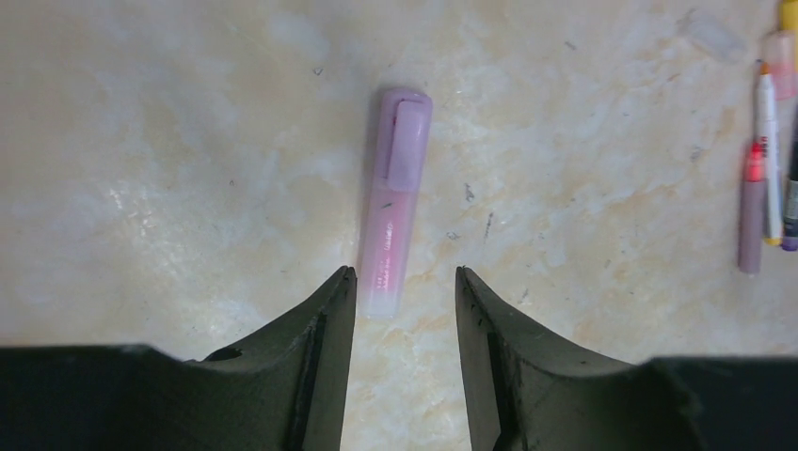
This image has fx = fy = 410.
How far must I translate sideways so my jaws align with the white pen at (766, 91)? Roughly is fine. In the left-right direction, the white pen at (766, 91) is displaced from the claw by 22 cm right.
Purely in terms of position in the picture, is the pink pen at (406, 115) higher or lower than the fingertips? In the picture, the pink pen at (406, 115) appears higher than the fingertips.
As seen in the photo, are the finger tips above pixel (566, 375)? Yes.
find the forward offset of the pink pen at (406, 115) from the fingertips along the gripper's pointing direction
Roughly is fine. In the pointing direction, the distance still to close between the jaws and the pink pen at (406, 115) is 9 cm.
